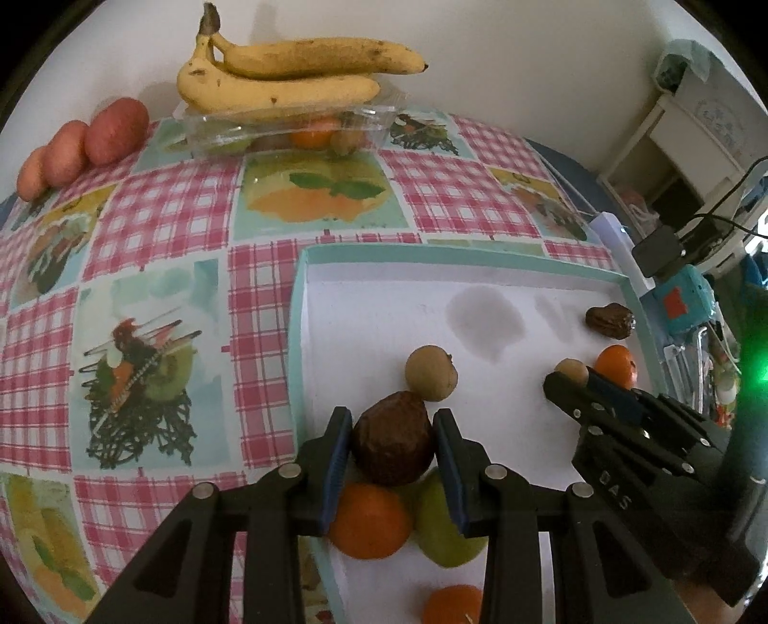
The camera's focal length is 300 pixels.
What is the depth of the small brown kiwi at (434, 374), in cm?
14.2
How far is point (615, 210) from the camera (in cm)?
37.2
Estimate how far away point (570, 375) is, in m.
0.159
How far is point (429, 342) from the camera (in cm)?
16.1
